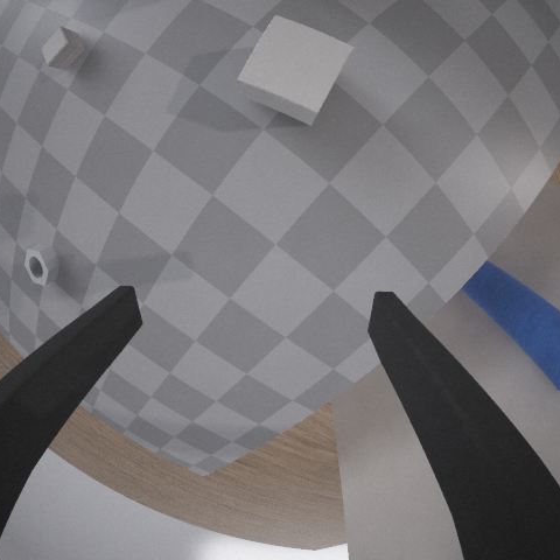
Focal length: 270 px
How far are you from the nut? Measure from the fingertips. Answer: 19.8cm.
What translation, sideways and vertical only, points the jaws at the block at (70, 56)? Answer: 14.4cm to the left and 15.8cm up should do it.
fingertips to the block at (70, 56), forward component along the tool axis only? Answer: It's 7.4cm.
teleop check: sideways distance from claw to pixel (174, 425)? Answer: Something like 11.0cm to the left.
Determine the left-right offset of the cube at (293, 69) from the fingertips. Answer: My estimate is 1.7cm to the right.
